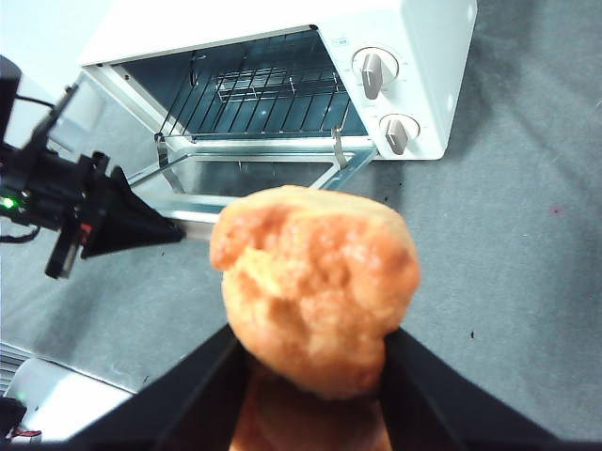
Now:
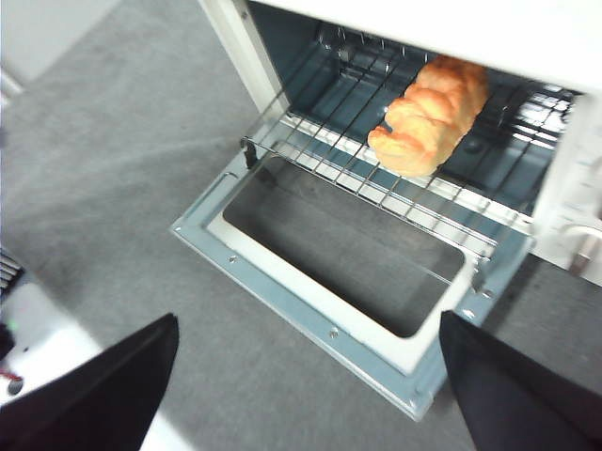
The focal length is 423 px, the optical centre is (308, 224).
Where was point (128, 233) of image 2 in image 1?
[99, 283]
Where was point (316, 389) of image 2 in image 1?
hidden
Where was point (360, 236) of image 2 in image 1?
hidden
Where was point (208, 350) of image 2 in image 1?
[184, 336]
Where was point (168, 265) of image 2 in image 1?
[137, 291]
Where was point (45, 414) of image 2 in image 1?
on the gripper
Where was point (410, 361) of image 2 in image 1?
hidden
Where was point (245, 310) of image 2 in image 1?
[205, 295]
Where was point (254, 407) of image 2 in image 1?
hidden
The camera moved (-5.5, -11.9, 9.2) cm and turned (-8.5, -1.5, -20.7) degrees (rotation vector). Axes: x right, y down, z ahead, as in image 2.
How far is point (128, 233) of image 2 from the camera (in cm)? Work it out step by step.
Same point in image 1: (99, 283)
Lens distortion: small
With the camera's turn undone = (99, 283) rotated by (8.5, 1.5, 20.7) degrees = (116, 146)
Disparity in y = 146 - 233 = -87 px
Pixels from centre = 146 - 224 = -78 px
Depth = (focal length × move down - pixels from centre × move ahead) / disparity = (423 × (-11.9) - (-78) × 9.2) / (-87) = (-5033.7 - (-717.6)) / (-87) = -4316.1 / (-87) = 49.6 cm
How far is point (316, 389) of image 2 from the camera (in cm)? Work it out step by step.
Same point in image 1: hidden, so can't triangulate
Estimated depth ≈ 35.6 cm
